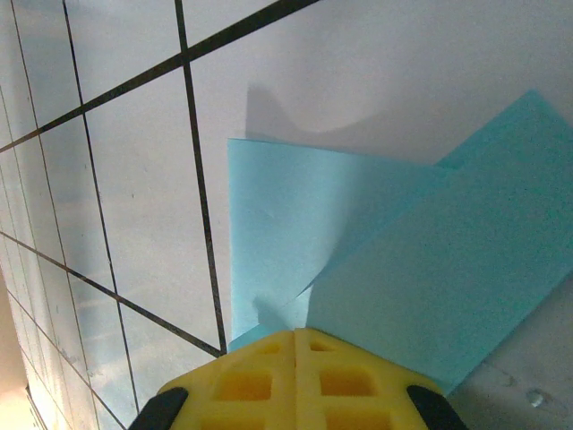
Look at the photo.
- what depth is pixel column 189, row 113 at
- 11.0cm
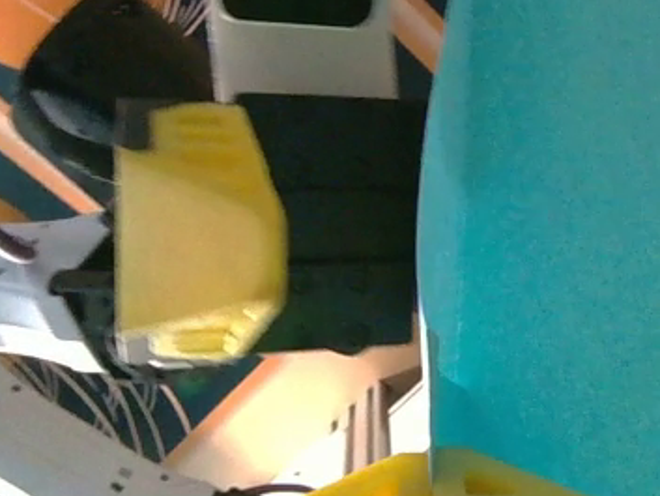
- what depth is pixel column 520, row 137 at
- 9.2cm
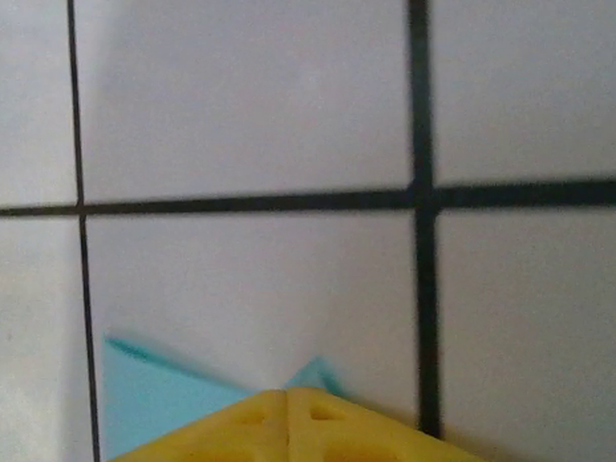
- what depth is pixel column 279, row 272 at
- 9.7cm
